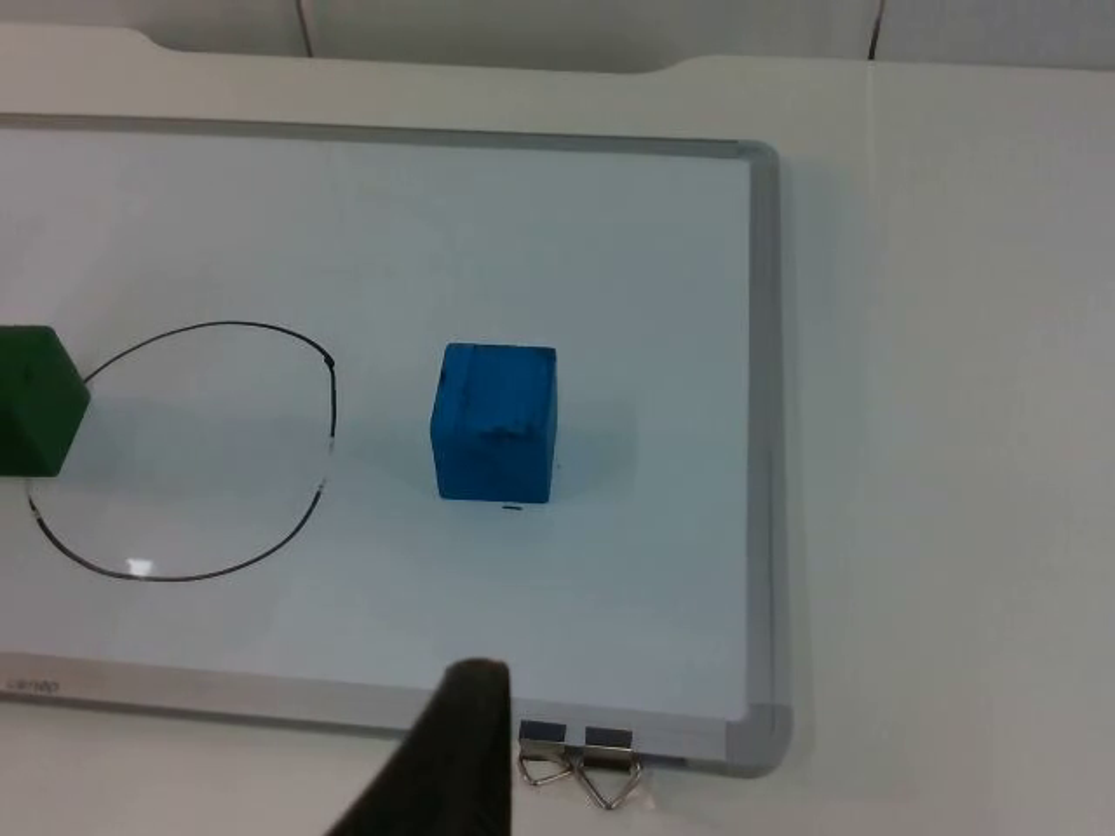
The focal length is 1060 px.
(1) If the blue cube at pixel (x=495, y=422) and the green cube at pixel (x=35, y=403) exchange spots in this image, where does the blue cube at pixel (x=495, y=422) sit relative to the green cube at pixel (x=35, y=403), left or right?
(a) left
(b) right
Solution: a
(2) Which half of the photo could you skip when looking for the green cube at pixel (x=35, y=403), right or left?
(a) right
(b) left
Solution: a
